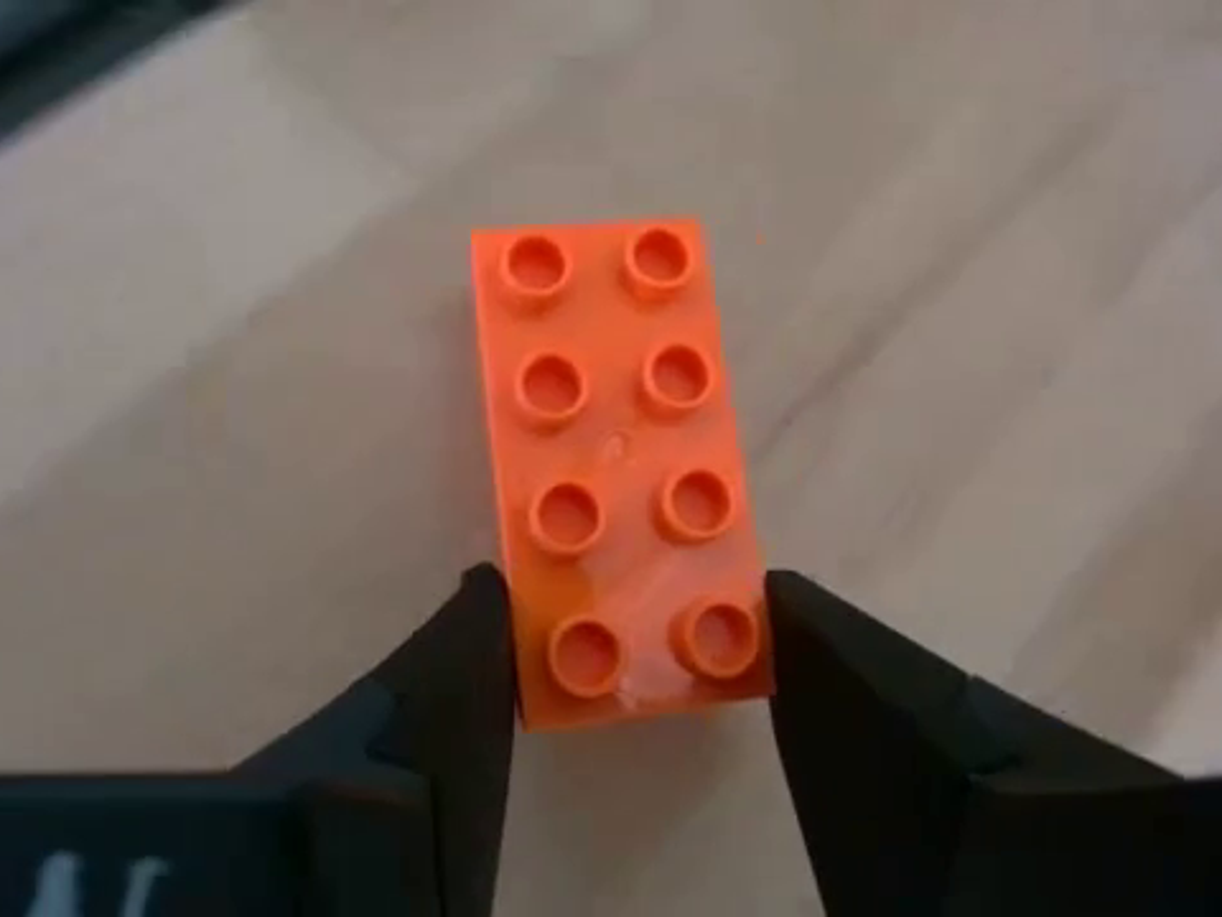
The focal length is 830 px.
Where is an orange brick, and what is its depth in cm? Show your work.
Pixel: (619, 459)
Opposite edges: (586, 225), (652, 715)
Apparent span = sqrt((652 - 586)^2 + (715 - 225)^2) = 494 px
True span ≈ 5.9 cm
Depth = focal length * true span / apparent span = 830 * 5.9 / 494 = 9.9 cm
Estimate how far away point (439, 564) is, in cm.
11.4
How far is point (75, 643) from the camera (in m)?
0.105
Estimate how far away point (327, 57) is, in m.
0.131
